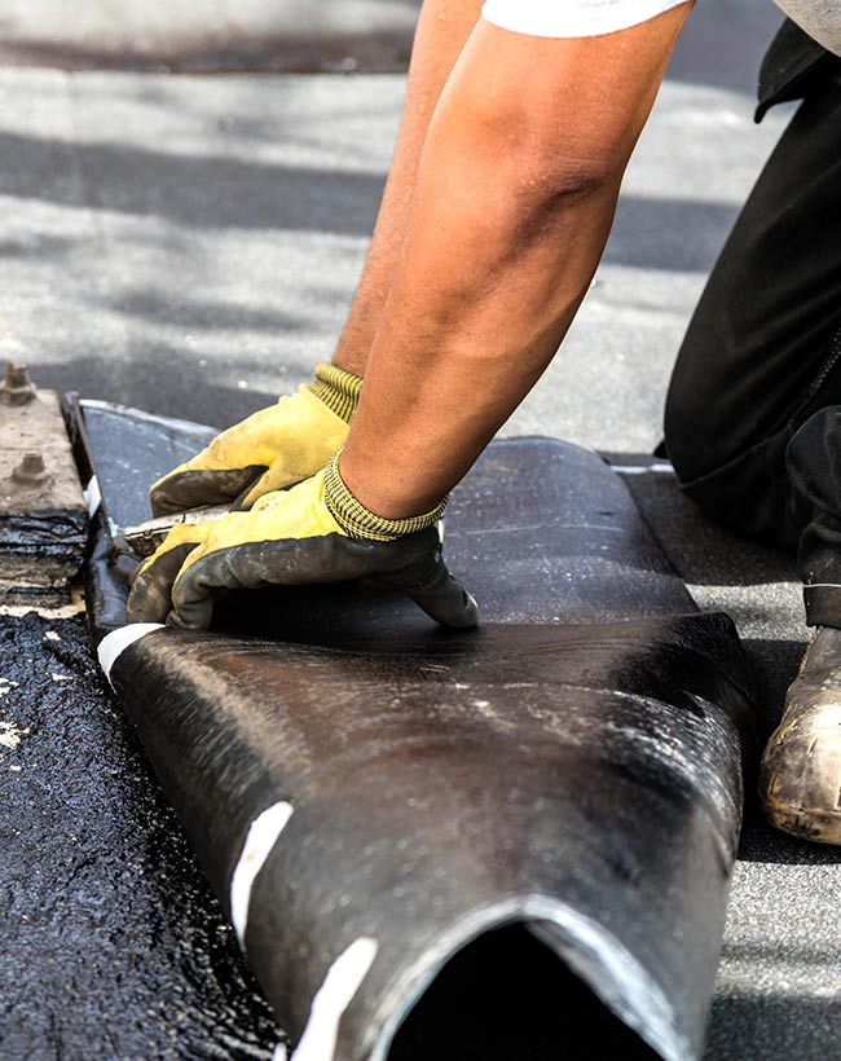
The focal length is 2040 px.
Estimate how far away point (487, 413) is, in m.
1.28
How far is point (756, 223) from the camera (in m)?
1.72
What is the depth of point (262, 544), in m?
1.35
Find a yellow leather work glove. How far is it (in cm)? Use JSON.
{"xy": [296, 555], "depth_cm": 133.5}
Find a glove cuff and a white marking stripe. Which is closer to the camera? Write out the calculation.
Glove cuff: pixel (364, 515), depth: about 131.1 cm
White marking stripe: pixel (255, 862), depth: about 112.3 cm
Comparison: 112.3 < 131.1
Closer to the camera: white marking stripe
